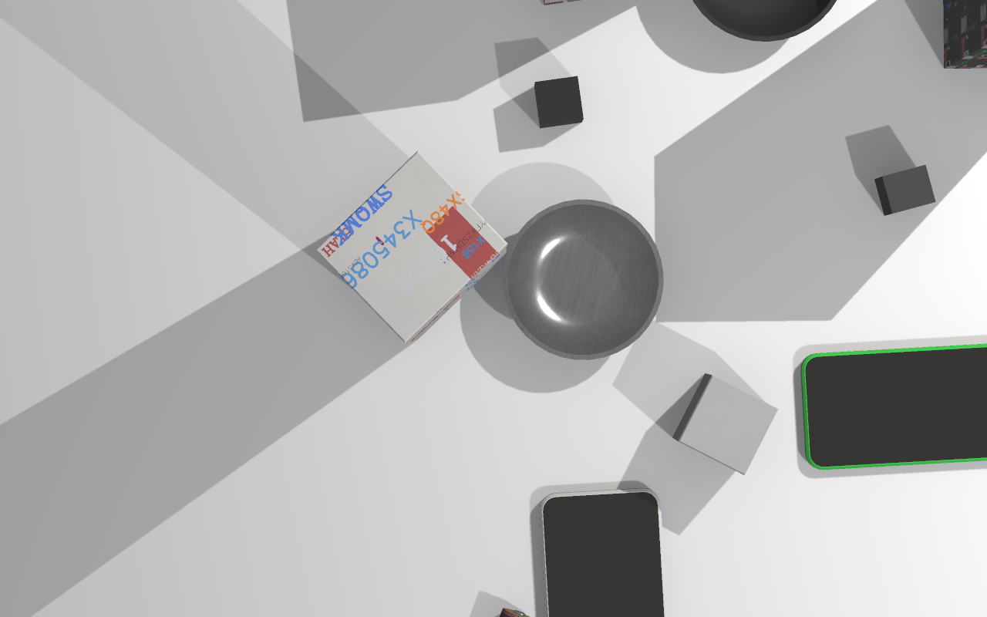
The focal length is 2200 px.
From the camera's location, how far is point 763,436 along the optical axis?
129.0 centimetres

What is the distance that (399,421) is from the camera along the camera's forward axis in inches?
52.49

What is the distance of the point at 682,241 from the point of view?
133.4 cm

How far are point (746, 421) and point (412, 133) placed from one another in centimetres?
26.5

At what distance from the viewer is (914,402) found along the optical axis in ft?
4.347

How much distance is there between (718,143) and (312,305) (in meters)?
0.264

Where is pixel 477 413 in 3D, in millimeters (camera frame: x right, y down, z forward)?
(-10, 64, 1333)

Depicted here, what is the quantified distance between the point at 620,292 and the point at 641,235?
0.133ft

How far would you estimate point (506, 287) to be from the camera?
4.290 ft

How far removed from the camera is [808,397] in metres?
1.325

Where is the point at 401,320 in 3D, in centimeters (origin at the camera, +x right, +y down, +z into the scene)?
(-4.7, 0.6, 113.5)

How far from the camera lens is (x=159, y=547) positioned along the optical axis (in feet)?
4.373

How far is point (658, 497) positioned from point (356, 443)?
0.608ft

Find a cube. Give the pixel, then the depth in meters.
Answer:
[725, 423], 1.290 meters

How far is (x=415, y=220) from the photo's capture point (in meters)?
1.135
